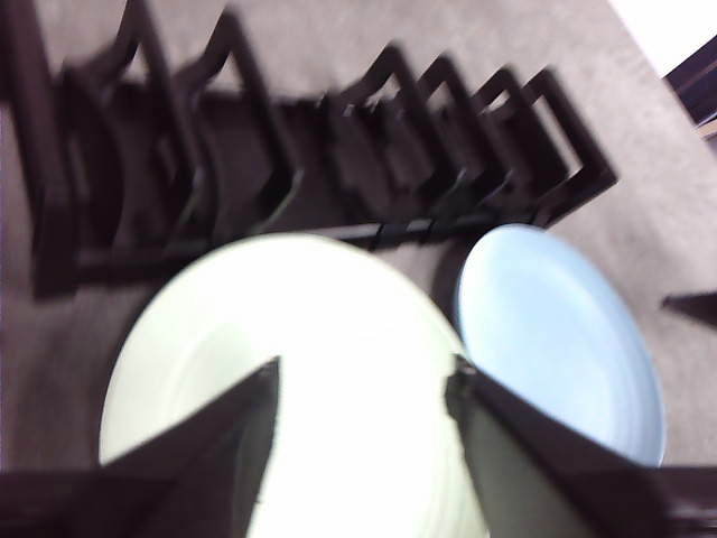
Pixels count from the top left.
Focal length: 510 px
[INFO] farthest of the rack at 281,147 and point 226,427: rack at 281,147
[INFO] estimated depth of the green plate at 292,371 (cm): 27.6
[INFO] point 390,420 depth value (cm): 29.1
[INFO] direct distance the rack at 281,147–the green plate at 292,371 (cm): 11.9
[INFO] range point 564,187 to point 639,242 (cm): 20.0
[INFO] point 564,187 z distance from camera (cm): 42.8
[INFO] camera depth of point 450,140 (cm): 31.4
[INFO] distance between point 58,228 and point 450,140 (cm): 21.7
